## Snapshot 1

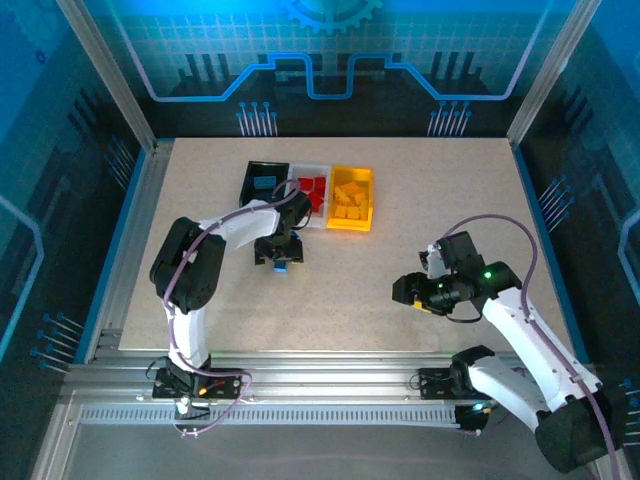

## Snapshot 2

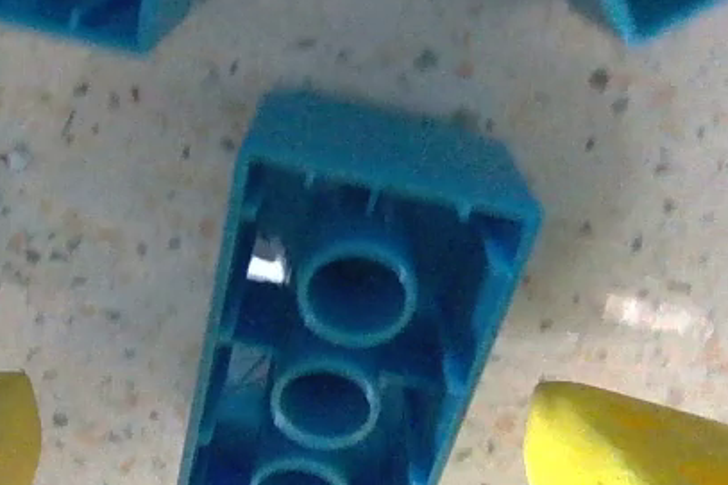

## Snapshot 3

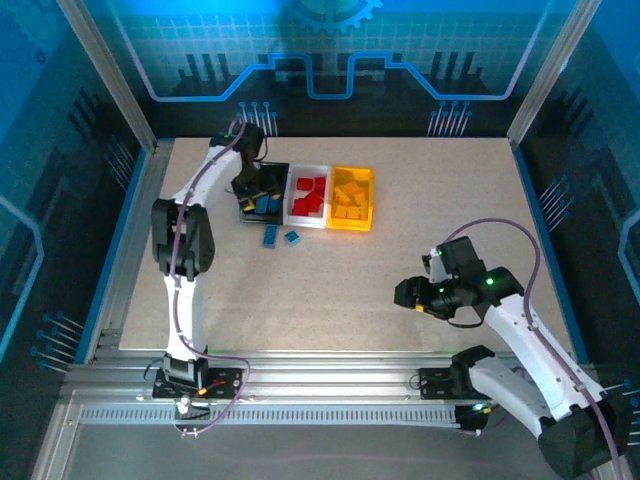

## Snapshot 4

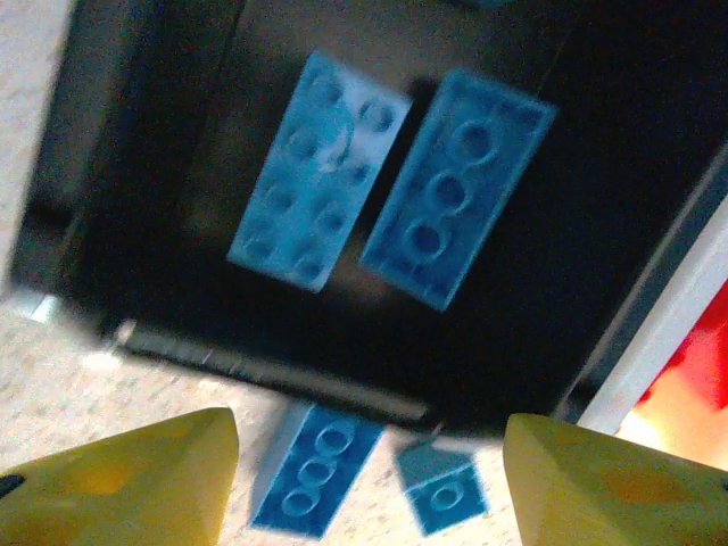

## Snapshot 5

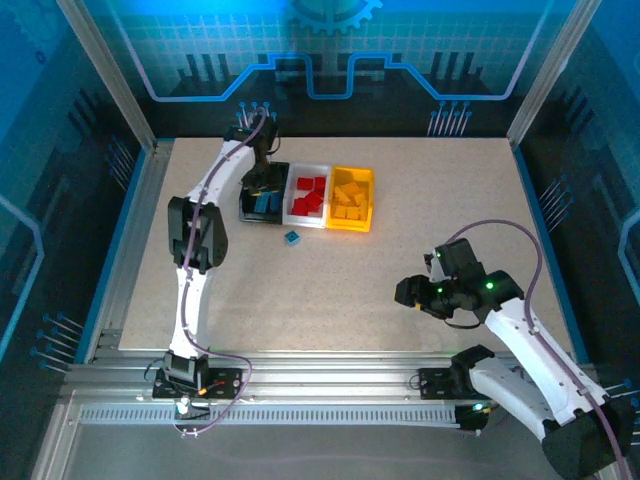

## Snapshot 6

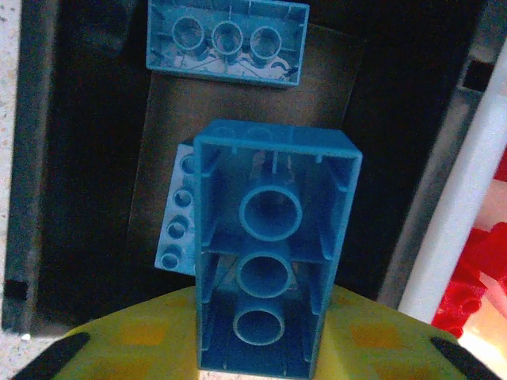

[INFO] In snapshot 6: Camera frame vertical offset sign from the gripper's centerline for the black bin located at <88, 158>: Up.
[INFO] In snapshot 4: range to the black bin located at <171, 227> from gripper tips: 99 millimeters.
